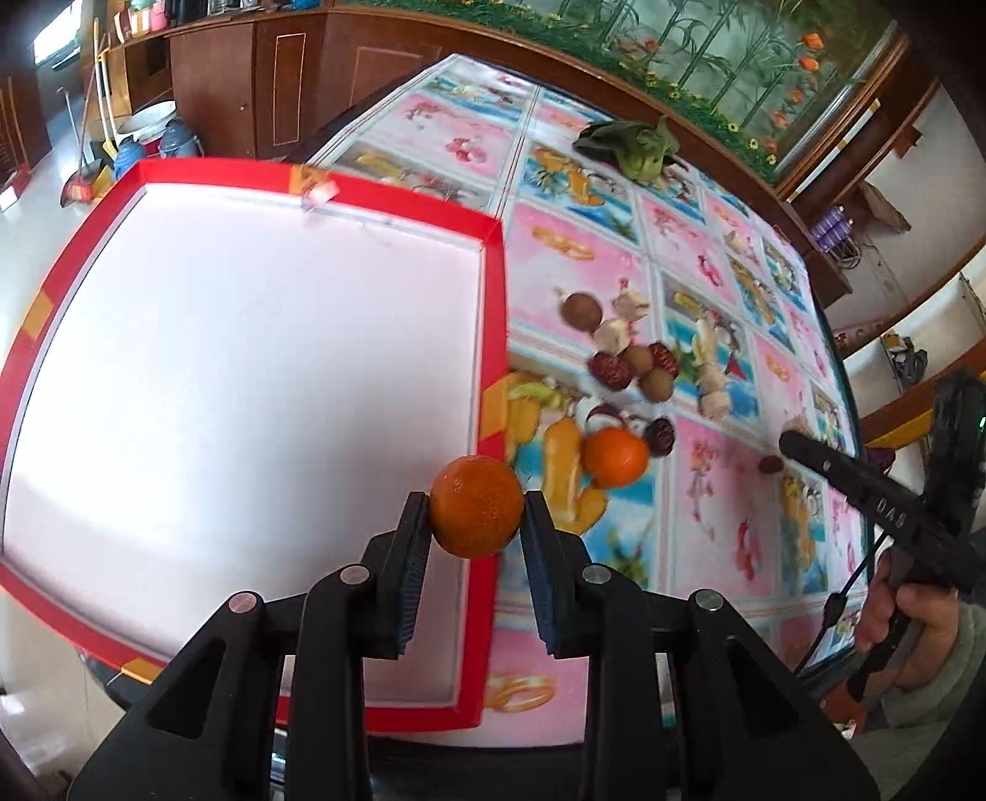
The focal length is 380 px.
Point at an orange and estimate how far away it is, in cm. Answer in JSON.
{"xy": [477, 496], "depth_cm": 10.5}
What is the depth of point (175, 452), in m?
0.12
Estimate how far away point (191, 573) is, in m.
0.11
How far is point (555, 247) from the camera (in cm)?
26.9
